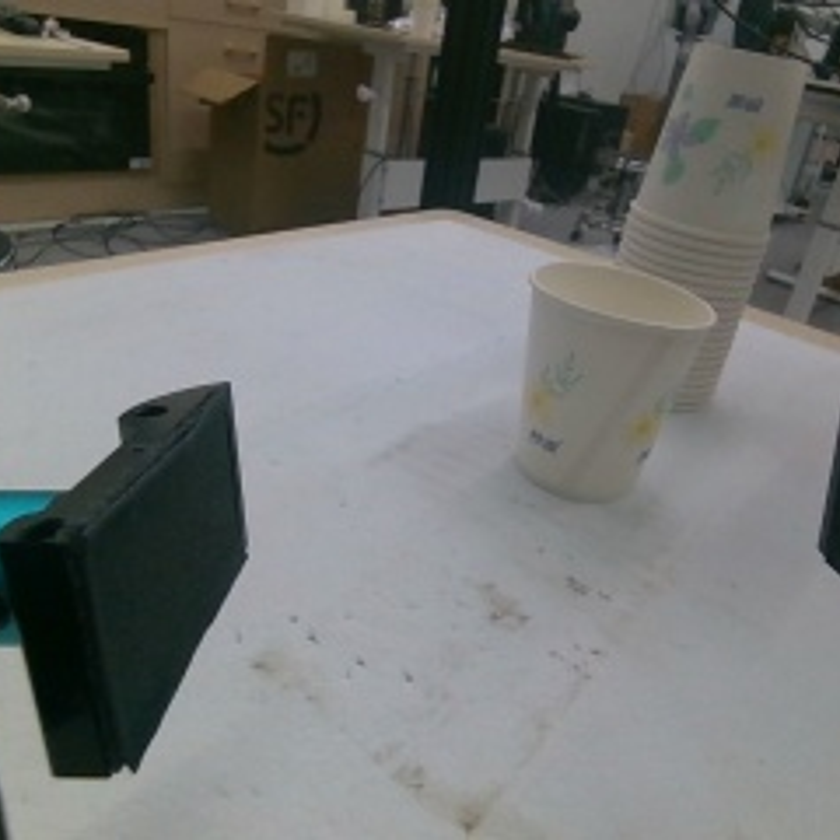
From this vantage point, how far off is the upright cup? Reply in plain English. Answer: That's 284 mm.
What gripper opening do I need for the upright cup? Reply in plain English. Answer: Something like 59 mm.
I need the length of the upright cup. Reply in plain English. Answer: Somewhere around 100 mm.
